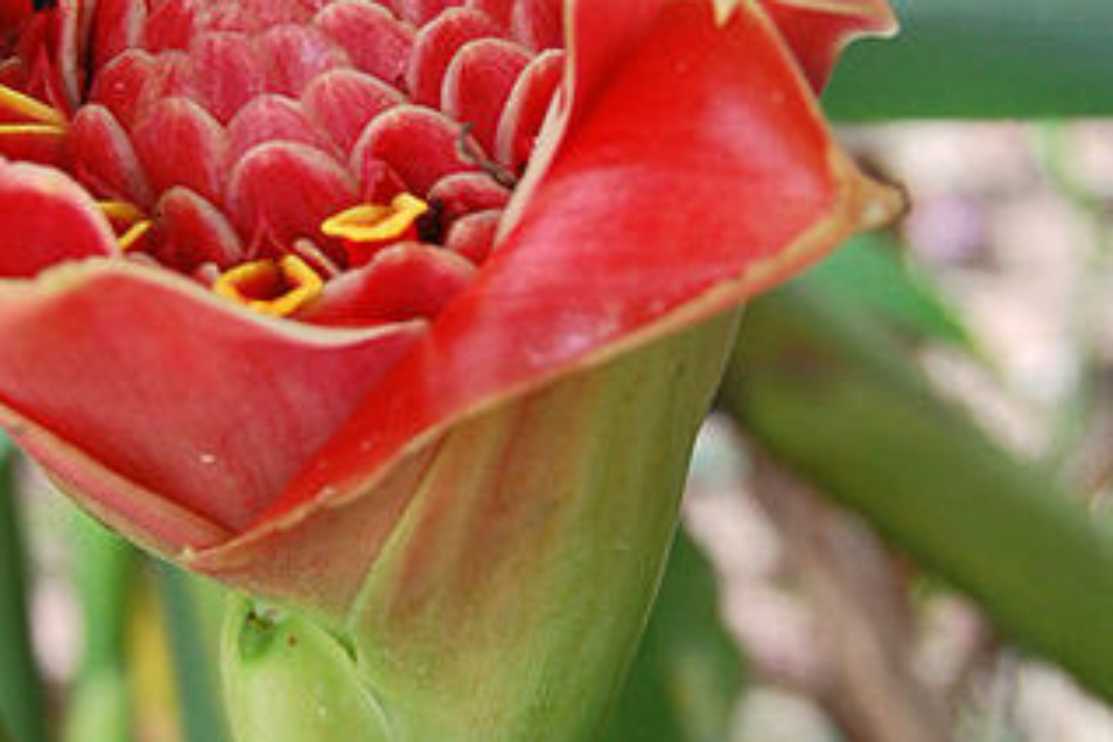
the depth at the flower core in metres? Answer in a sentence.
The flower core sits 0.297 m from the camera.
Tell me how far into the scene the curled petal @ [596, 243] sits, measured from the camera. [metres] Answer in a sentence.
From the lens, the curled petal @ [596, 243] is about 0.264 m away.
